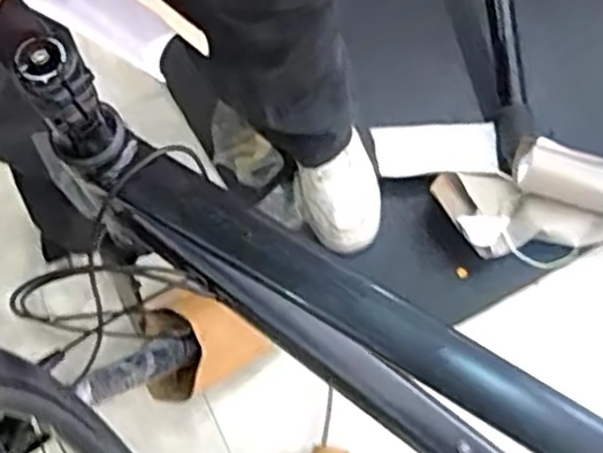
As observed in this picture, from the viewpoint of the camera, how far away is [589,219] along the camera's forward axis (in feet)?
3.460

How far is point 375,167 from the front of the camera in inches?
43.87

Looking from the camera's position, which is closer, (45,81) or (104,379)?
(45,81)

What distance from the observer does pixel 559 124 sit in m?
1.359

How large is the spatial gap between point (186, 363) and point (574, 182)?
1.849 feet

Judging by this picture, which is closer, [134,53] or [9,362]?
[9,362]

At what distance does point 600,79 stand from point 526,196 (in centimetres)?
42.2

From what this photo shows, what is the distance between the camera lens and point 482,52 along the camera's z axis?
120.4cm

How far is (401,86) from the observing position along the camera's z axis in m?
1.220

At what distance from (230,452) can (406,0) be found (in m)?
0.770

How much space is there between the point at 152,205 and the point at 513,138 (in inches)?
27.82

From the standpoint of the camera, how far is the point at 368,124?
114.0cm

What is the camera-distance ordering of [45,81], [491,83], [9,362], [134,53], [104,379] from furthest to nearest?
[491,83], [104,379], [134,53], [9,362], [45,81]

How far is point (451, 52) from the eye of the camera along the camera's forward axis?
1227mm

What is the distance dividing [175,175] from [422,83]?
760 millimetres

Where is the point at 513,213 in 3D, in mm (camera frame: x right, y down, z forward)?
(288, -18, 1059)

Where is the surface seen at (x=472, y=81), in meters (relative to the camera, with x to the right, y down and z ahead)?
(0.260, -0.221, 1.193)

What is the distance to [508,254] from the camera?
105.0cm

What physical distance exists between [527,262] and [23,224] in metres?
0.728

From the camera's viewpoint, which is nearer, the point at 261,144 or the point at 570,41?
the point at 261,144

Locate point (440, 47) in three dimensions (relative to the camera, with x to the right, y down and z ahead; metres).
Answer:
(0.218, -0.281, 1.238)

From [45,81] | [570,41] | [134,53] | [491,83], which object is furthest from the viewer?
[570,41]

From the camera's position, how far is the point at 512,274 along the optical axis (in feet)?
3.510
